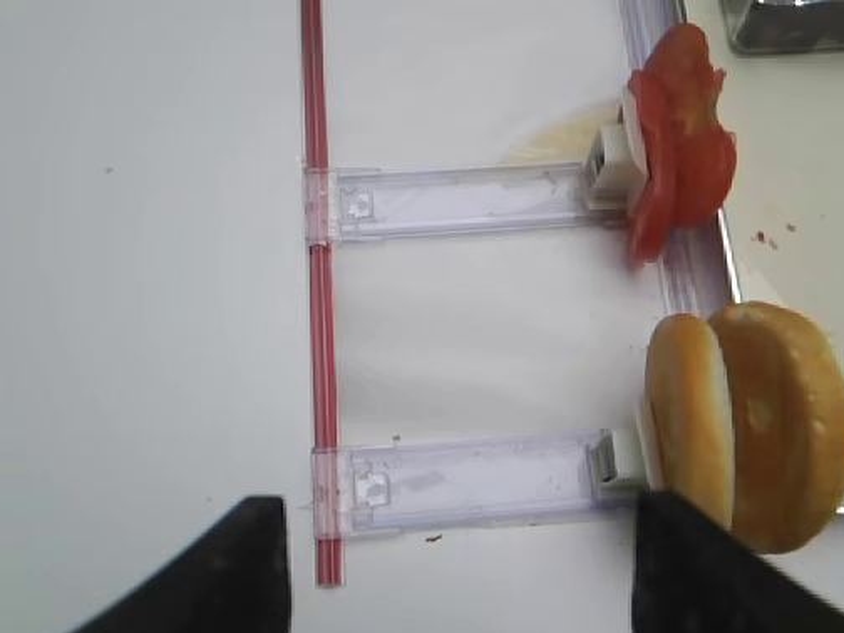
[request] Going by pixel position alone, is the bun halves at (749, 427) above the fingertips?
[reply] yes
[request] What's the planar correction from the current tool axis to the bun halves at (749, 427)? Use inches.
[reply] right by 4.3 in, then down by 2.5 in
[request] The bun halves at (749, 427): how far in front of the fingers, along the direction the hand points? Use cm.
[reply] 17.1 cm
